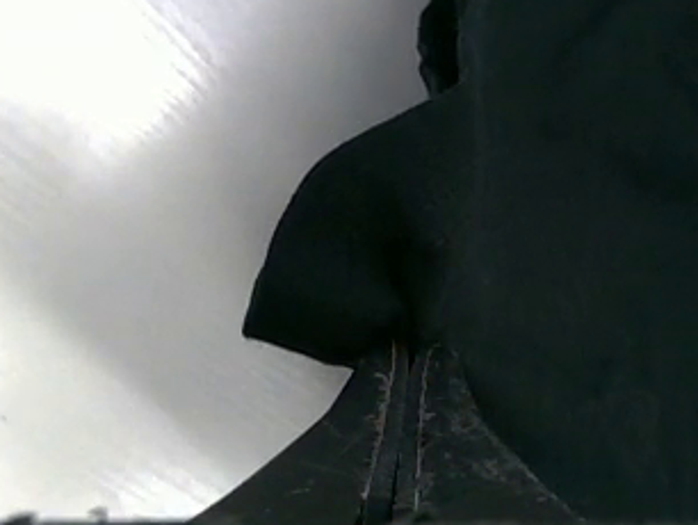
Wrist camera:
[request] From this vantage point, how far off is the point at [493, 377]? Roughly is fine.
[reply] 0.29m
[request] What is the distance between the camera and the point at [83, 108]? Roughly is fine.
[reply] 0.27m
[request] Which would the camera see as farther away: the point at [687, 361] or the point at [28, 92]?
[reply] the point at [687, 361]
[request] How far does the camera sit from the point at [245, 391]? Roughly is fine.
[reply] 0.30m
